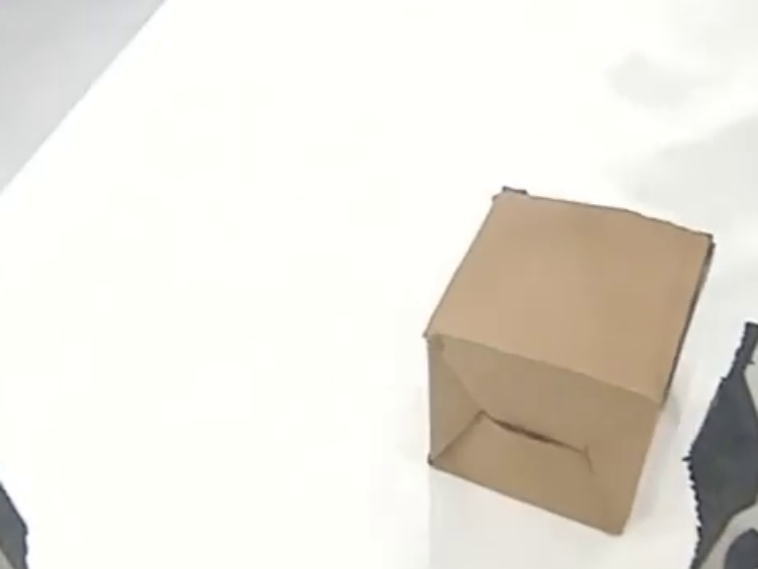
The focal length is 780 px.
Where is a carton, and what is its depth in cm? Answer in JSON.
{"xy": [562, 380], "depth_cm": 24.5}
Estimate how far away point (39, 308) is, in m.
0.410
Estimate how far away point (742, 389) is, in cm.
11.1
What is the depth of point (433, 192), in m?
0.436
